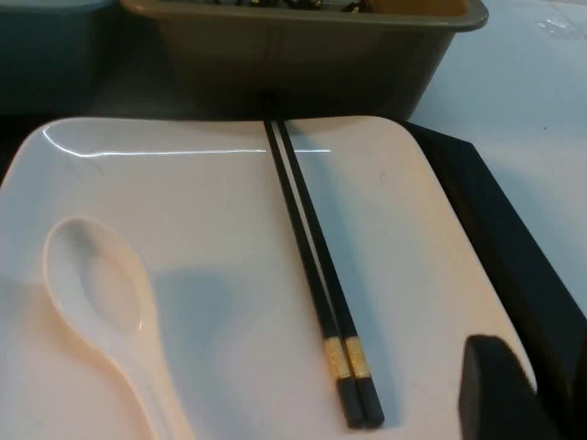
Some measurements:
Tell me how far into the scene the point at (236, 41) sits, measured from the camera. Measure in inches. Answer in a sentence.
The point at (236, 41) sits about 13.3 in away.
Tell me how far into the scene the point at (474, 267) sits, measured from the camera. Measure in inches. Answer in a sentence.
The point at (474, 267) sits about 11.1 in away.
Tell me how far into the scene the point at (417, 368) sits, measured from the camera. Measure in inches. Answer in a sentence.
The point at (417, 368) sits about 9.6 in away.
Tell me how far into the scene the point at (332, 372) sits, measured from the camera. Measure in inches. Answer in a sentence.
The point at (332, 372) sits about 9.5 in away.
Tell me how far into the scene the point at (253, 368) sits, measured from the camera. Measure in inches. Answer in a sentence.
The point at (253, 368) sits about 9.7 in away.
